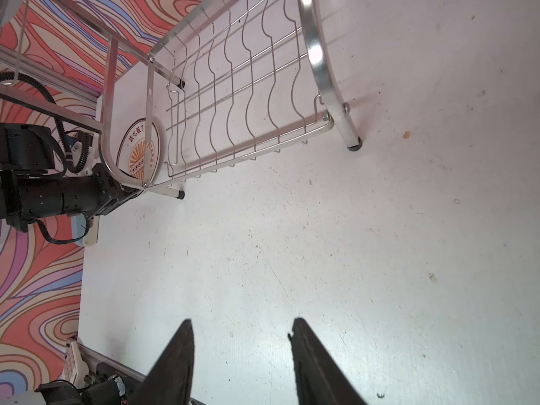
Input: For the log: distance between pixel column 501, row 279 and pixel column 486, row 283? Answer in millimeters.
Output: About 10 mm.
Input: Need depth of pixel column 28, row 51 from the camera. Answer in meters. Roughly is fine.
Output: 0.54 m.
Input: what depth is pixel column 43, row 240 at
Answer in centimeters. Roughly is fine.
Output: It's about 56 cm away.
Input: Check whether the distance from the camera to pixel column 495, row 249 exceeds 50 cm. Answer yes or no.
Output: no
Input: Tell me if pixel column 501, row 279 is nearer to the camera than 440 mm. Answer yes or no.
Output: yes
